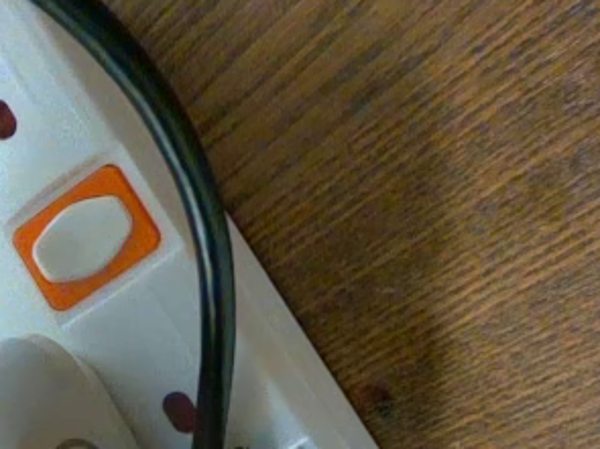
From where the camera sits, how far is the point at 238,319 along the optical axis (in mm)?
102

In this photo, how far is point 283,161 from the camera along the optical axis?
116 millimetres

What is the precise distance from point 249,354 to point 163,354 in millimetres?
13

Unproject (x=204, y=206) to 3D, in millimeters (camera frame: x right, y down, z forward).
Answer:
(-14, -3, 97)

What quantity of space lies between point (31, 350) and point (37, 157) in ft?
0.10

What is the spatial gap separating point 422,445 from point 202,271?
1.99 inches

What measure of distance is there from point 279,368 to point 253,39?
0.183 feet

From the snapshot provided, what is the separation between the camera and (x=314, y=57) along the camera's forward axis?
111 millimetres

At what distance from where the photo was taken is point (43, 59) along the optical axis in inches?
4.07

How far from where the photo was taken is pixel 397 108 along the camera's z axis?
0.354 feet

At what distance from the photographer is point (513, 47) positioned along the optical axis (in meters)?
0.10

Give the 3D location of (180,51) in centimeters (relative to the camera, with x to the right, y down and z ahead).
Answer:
(-2.2, -3.1, 11.9)

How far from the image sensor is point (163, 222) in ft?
0.33

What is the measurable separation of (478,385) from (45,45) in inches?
3.50

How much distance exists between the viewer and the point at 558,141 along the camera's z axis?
10.0 cm

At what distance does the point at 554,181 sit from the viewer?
0.331 feet

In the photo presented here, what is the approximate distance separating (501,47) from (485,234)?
2.8 centimetres

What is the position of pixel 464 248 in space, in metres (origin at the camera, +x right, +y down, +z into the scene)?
(0.026, 0.004, 0.107)
